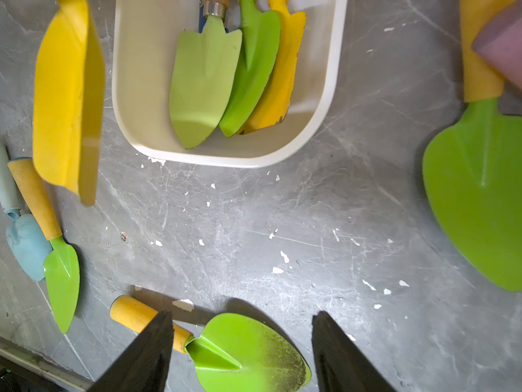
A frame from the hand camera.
If the photo is cropped starting at the lower edge, would the wooden handle at column 483, row 79 be removed before the yellow handle at column 28, row 180?
=> no
In a depth map where nearer surfaces are rendered brighter, which of the yellow handle at column 28, row 180 or the wooden handle at column 483, row 79 would appear darker?
=> the yellow handle
Coming at the wooden handle at column 483, row 79 from the side opposite the gripper: is that from the left or right in the image?
=> right
If this image were projected onto a thin screen and watched from behind the screen, would the wooden handle at column 483, row 79 appear to the left or right of the yellow handle at column 28, row 180?
=> left
Seen from the wrist camera, should the robot steer its gripper left or right to approach the yellow handle at column 28, row 180?
=> left
Would the centre of the photo get closer to the white storage box at column 150, row 22 if the white storage box at column 150, row 22 were nudged slightly leftward?
=> no
